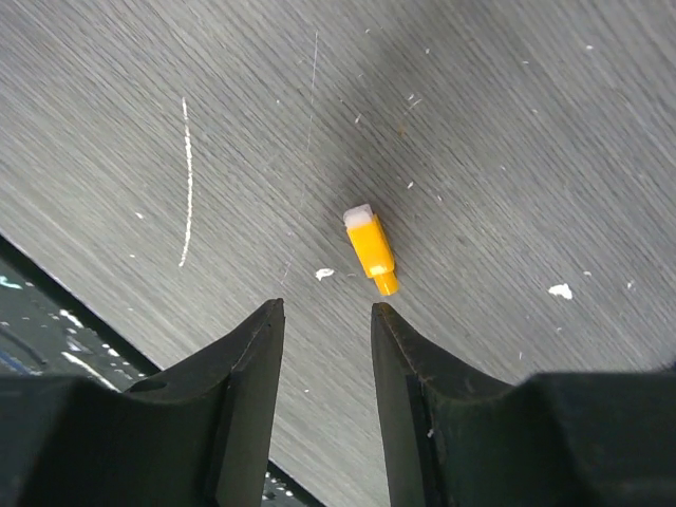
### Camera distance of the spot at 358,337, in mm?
208

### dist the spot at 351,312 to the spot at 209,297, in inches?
2.9

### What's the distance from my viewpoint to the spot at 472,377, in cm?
7.8

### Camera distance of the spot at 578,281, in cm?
18.0

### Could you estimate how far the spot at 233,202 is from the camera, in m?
0.188

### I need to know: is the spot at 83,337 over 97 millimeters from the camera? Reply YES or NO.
YES

